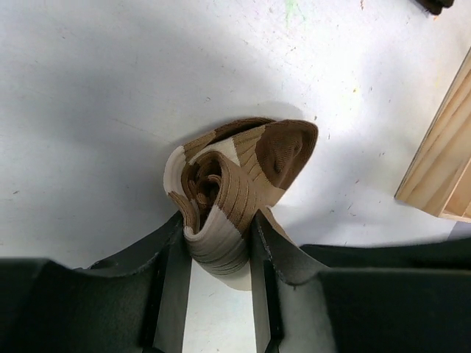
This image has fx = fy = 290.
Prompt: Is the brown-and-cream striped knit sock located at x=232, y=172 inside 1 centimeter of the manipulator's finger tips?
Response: no

